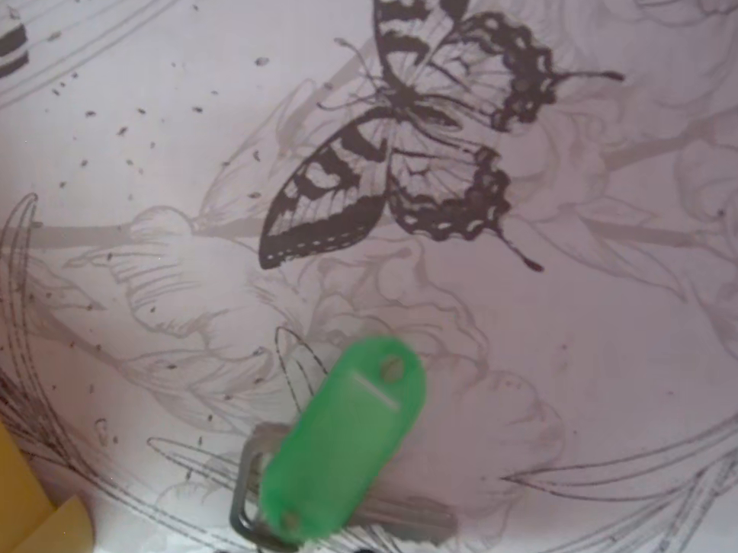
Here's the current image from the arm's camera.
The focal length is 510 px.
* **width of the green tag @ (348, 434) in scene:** 0.021 m
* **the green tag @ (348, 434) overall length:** 0.050 m
